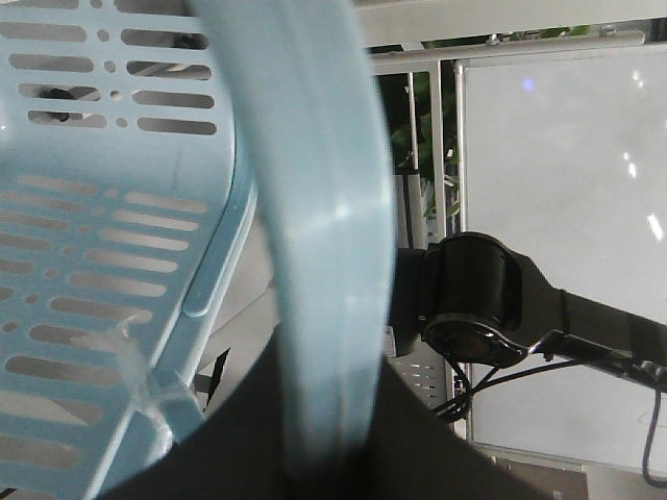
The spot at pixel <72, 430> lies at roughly 20.9cm from the camera.
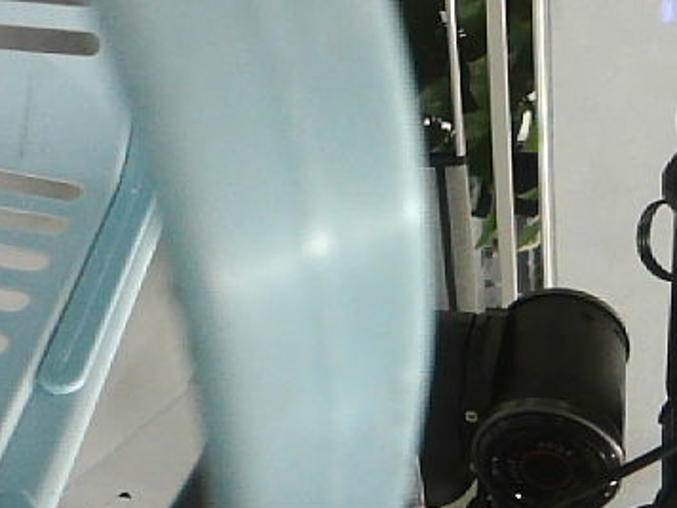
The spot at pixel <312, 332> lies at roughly 6.0cm from the camera.
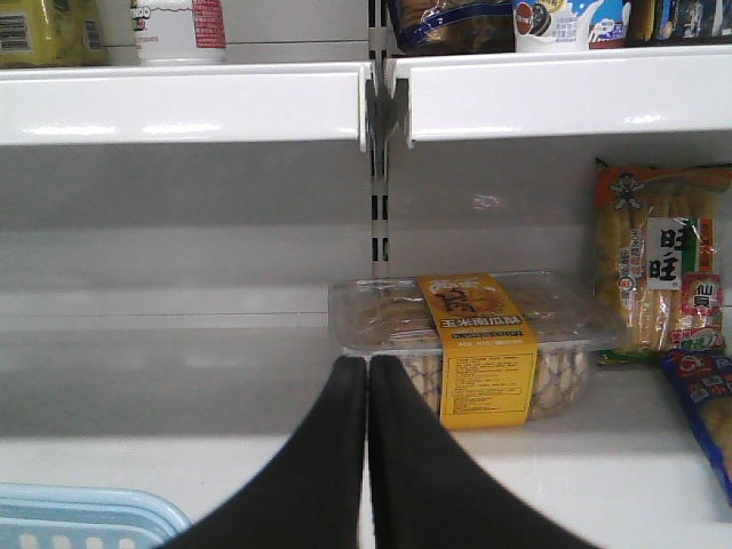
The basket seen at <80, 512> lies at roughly 28.2cm from the camera.
